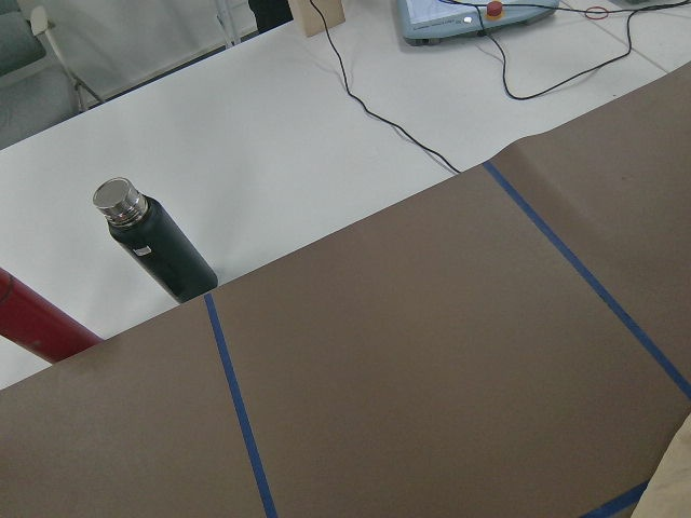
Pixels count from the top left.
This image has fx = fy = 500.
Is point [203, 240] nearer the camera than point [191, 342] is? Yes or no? No
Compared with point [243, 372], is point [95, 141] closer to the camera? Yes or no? No
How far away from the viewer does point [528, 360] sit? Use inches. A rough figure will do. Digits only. 20
